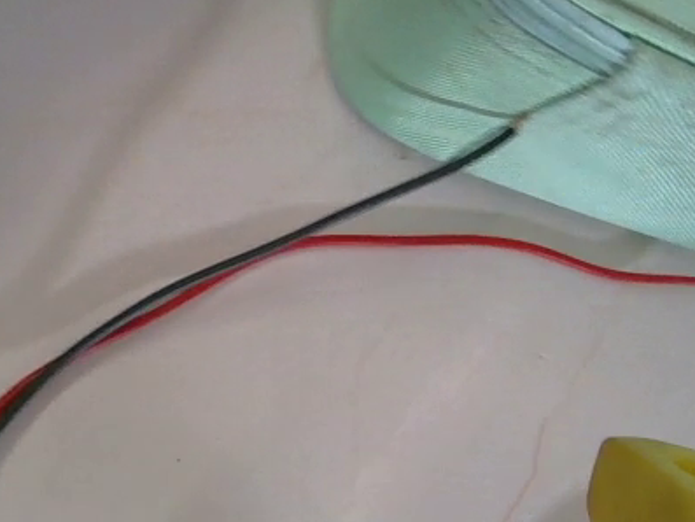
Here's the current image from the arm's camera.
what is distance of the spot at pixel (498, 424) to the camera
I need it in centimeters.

22.7 cm

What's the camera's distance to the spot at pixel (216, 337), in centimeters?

19.7 cm

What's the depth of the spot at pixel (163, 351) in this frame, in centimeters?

19.1 cm

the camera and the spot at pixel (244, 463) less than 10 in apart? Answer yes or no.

yes

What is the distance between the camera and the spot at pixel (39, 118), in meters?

0.184 m

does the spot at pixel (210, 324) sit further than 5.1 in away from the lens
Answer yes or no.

yes

